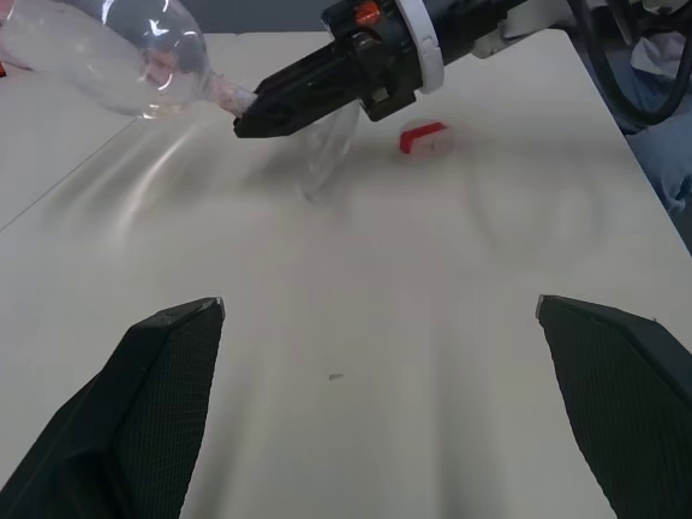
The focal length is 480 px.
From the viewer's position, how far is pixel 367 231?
0.885 feet

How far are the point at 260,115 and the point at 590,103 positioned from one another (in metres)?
0.283

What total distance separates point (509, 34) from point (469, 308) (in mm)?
159

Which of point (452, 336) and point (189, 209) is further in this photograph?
point (189, 209)

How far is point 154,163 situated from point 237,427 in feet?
0.768

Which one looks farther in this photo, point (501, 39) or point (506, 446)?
point (501, 39)

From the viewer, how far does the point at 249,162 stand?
13.18 inches

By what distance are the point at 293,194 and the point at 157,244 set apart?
0.284 ft

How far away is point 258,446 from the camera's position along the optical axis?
17.0cm

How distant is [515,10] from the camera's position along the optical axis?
253 millimetres

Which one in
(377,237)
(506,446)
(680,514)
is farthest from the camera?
(377,237)

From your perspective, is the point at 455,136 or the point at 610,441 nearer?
the point at 610,441

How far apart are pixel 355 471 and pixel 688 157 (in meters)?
0.986

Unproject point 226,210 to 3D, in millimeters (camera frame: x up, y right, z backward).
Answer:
(30, -73, -290)

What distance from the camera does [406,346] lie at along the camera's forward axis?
0.205 meters

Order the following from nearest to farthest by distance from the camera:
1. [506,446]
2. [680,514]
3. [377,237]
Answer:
[680,514] < [506,446] < [377,237]

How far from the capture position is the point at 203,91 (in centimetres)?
27.6

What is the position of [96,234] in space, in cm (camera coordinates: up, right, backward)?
(1.4, -14.7, -27.8)

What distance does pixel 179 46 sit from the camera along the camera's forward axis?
0.822 feet

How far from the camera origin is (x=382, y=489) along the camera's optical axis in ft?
0.516

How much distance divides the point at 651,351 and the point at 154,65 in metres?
0.260

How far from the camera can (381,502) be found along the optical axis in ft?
0.504

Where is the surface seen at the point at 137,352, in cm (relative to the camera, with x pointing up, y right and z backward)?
(-1.4, -3.2, -7.1)
